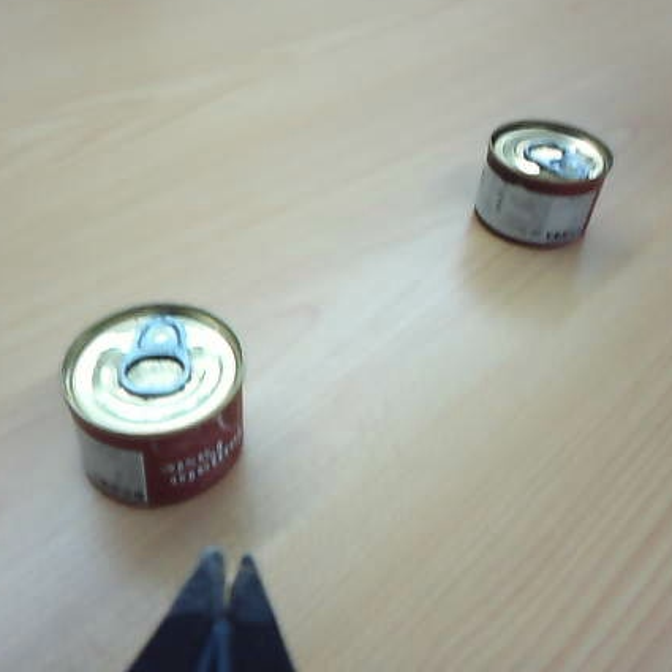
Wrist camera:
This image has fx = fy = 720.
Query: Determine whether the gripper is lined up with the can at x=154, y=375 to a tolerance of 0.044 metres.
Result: No
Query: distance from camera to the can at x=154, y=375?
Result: Approximately 0.215 metres
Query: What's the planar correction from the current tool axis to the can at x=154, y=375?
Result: 0.036 metres to the left, then 0.047 metres down
